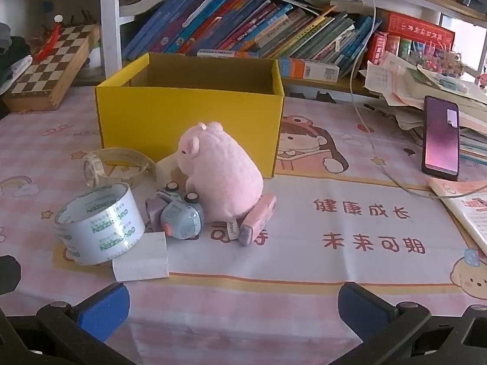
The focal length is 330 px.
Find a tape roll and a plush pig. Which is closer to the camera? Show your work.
Tape roll: at (99, 223), depth: about 25.9 cm
Plush pig: at (221, 175), depth: about 32.1 cm
Comparison: 25.9 < 32.1
Closer to the camera: tape roll
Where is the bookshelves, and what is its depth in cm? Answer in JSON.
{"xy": [243, 27], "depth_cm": 70.1}
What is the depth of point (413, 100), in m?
0.530
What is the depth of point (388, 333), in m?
0.070
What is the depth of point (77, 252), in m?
0.268
